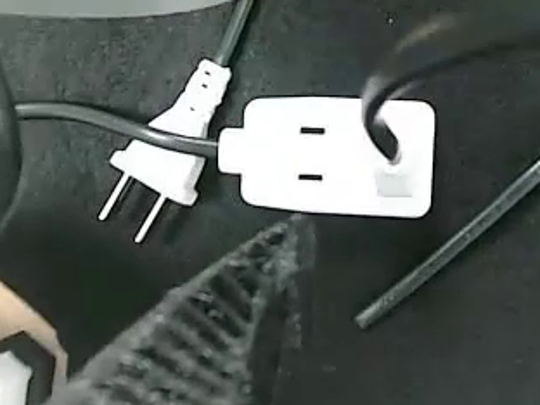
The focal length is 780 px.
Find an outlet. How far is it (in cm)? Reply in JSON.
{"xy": [322, 158], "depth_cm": 20.0}
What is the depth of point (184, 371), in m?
0.095
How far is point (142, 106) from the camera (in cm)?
22.6
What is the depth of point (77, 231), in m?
0.228
